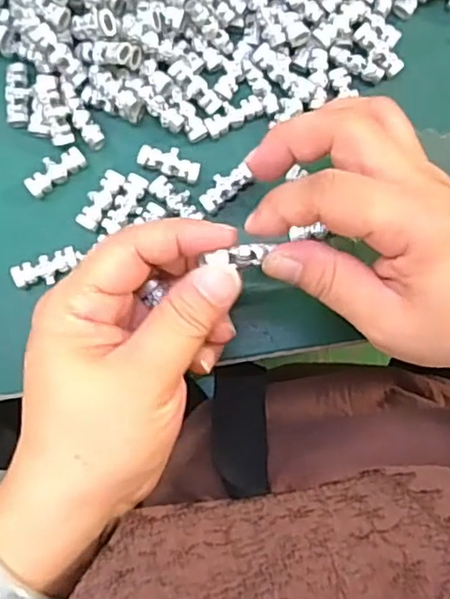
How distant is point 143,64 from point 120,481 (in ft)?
0.64

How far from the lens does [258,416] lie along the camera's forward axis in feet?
1.09

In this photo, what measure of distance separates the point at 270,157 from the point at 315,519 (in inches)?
5.38

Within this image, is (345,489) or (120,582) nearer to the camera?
(120,582)

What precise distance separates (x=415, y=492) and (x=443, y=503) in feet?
0.04

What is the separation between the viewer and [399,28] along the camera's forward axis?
1.042 feet

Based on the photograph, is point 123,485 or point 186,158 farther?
point 186,158

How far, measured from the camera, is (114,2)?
303 millimetres

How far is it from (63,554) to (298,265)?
133mm

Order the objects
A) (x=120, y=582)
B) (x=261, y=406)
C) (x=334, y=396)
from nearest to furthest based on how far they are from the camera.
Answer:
(x=120, y=582)
(x=261, y=406)
(x=334, y=396)

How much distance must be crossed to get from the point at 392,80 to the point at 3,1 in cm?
19.8

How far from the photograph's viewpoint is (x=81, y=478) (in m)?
0.22

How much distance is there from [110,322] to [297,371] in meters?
0.18

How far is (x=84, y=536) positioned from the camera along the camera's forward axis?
0.23 metres

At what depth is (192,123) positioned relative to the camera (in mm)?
308

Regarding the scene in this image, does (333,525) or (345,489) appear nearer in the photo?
(333,525)

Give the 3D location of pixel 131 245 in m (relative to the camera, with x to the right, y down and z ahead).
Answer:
(-0.033, -0.020, 0.231)

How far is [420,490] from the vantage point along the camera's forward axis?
9.02 inches

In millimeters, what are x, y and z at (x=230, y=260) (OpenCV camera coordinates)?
(3, -15, 239)

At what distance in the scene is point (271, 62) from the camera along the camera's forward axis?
0.31 metres

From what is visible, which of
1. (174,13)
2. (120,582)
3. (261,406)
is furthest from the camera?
(261,406)

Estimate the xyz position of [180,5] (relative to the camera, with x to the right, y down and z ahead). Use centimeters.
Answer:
(-2.1, -14.5, 30.5)

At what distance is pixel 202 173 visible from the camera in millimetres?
311
